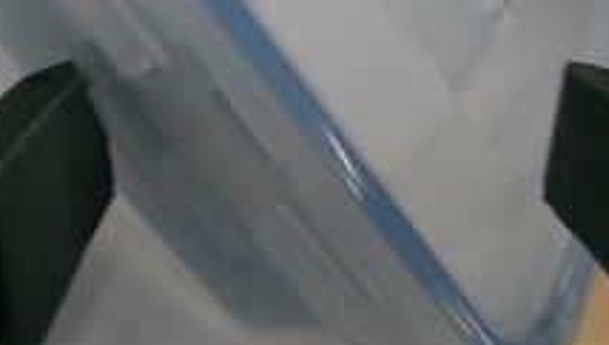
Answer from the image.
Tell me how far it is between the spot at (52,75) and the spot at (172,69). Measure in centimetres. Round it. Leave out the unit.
2
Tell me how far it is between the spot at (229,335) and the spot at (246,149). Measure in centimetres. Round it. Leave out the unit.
7
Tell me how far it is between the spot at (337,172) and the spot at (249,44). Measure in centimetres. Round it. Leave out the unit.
2
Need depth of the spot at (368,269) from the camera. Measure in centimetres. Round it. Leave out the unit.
9
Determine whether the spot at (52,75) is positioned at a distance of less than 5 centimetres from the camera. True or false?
false
